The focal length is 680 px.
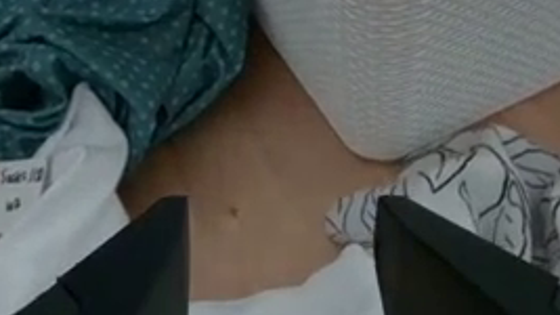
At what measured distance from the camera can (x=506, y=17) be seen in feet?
0.89

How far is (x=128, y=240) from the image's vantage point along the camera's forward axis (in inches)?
3.37

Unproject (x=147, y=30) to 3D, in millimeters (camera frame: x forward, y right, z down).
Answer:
(324, -65, -62)

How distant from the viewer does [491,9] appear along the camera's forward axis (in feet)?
0.85

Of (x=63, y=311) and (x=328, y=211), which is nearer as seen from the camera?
(x=63, y=311)

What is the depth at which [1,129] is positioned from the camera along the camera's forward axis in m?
0.32

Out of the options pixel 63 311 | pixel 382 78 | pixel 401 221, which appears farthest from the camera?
pixel 382 78

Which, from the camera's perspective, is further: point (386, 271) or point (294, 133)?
point (294, 133)

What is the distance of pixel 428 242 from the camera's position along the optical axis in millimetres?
88

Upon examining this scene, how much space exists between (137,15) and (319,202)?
12.6 centimetres

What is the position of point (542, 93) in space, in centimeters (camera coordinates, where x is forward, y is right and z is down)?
(35.6, 13.2, -3.3)

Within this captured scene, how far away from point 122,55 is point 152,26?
0.03m

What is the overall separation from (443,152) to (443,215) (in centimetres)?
3.5

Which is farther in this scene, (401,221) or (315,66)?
(315,66)

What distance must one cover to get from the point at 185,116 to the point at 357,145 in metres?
0.09

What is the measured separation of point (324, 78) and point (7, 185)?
0.16m

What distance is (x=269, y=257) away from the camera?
0.32 metres

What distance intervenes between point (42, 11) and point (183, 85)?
0.247ft

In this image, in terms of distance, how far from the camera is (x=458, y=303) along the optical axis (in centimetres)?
7.9

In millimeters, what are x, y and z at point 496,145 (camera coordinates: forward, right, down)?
(295, 90, -5)

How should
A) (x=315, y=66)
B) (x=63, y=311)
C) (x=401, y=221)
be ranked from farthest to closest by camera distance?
(x=315, y=66) → (x=401, y=221) → (x=63, y=311)

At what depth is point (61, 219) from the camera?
0.949ft

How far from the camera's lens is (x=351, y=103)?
0.30m
